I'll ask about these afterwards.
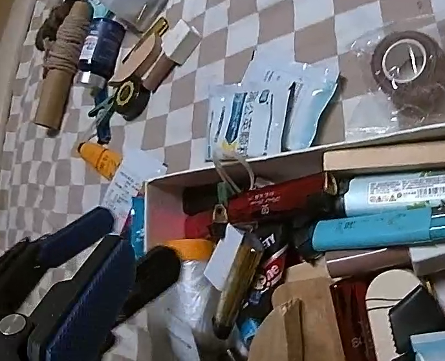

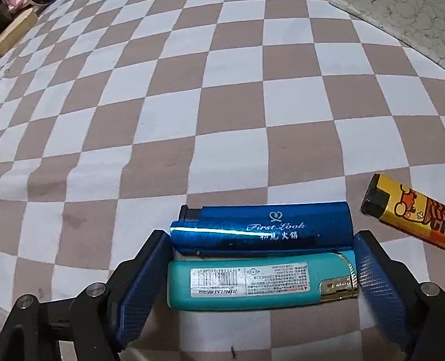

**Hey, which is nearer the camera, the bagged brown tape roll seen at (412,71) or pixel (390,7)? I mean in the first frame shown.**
the bagged brown tape roll seen at (412,71)

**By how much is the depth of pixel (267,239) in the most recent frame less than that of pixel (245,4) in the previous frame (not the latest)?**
0.252 m

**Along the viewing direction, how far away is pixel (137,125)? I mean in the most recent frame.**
0.162 m

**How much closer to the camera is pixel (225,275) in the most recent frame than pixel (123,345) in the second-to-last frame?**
0.274 m

